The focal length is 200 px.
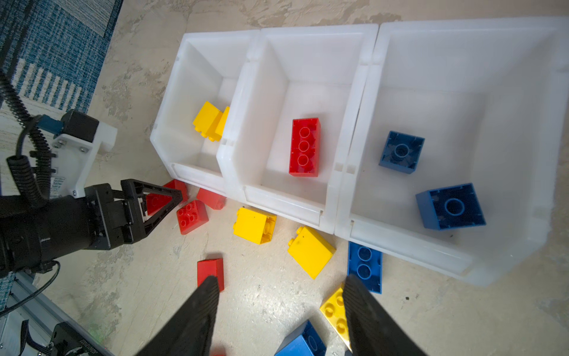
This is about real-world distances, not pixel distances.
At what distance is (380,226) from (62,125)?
1.151ft

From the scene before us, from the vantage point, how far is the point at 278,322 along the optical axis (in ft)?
0.79

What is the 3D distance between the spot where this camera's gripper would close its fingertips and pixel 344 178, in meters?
0.10

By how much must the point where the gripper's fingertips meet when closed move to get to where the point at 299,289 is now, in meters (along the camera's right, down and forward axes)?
(0.021, 0.074, 0.144)

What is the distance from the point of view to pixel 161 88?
39.1 centimetres

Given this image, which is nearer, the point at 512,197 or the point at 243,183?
the point at 512,197

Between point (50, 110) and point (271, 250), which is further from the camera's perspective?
point (50, 110)

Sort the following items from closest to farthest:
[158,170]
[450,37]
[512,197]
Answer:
[512,197]
[450,37]
[158,170]

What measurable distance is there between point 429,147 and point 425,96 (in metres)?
0.06

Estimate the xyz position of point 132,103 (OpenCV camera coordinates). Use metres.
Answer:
(-0.309, -0.142, 0.416)

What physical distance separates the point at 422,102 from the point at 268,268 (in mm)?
256

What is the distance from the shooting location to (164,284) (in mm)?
310

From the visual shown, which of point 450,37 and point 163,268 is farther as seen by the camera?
point 163,268

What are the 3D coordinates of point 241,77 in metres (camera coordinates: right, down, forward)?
(-0.044, -0.102, 0.221)

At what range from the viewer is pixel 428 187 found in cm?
20.6

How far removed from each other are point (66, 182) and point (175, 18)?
0.36 metres

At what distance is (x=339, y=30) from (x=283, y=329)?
1.004ft

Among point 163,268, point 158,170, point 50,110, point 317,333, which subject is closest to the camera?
point 317,333

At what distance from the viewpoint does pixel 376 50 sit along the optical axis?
0.17 meters

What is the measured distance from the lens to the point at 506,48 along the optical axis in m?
0.15

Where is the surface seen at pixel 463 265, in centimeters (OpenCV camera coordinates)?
(14.4, 6.5, 15.7)

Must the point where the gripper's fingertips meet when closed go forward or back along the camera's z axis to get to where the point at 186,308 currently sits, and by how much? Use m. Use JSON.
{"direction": "back", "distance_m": 0.022}

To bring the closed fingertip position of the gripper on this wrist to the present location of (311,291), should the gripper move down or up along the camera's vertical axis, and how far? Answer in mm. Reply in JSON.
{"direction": "down", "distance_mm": 74}

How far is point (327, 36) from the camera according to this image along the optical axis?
0.633ft

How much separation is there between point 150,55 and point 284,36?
0.37 metres

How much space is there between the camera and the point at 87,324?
352 millimetres

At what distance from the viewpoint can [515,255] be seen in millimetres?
129
